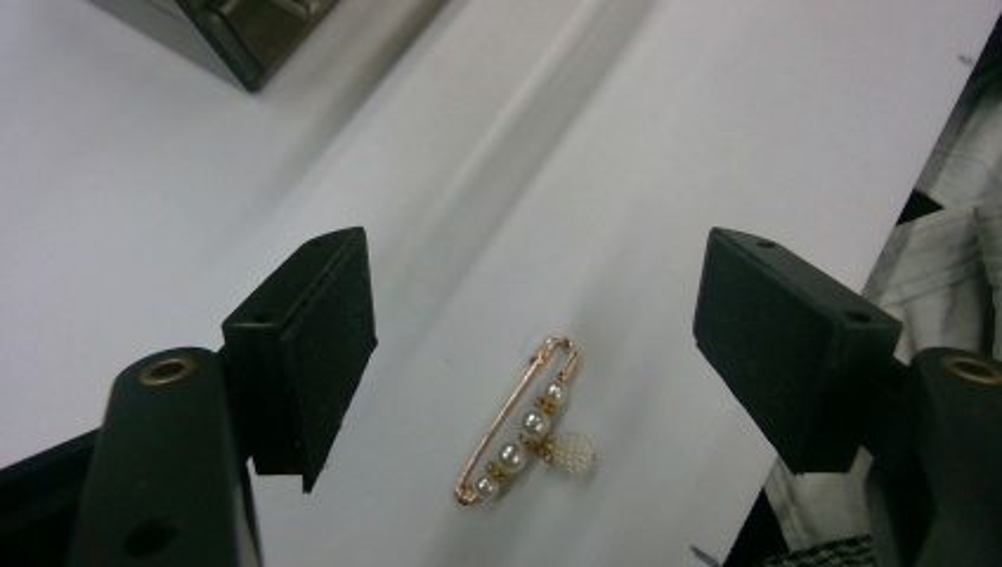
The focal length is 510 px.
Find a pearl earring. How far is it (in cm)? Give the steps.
Location: (565, 450)
Opposite edges: (498, 411), (589, 467)
Size in pixels = √((589 − 498)² + (467 − 411)²) = 107 px
Real size ≈ 3.1 cm
Depth = focal length × real size ÷ size in pixels = 510 × 3.1 ÷ 107 = 14.8 cm
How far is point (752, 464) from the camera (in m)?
0.147
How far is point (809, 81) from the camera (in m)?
0.186
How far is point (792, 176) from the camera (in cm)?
17.5
